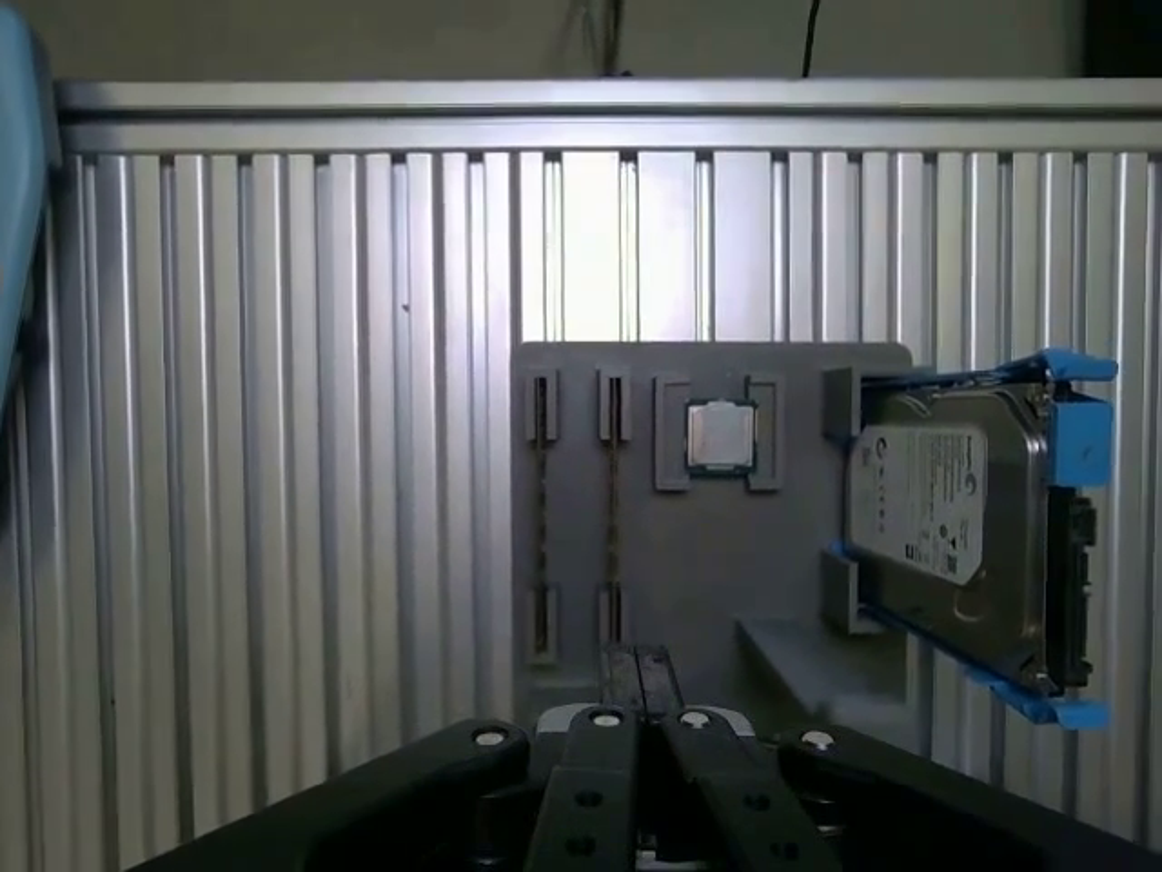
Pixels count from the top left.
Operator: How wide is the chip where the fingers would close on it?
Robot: around 32 mm
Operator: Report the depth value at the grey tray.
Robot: around 370 mm
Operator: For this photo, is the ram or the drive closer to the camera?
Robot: the drive
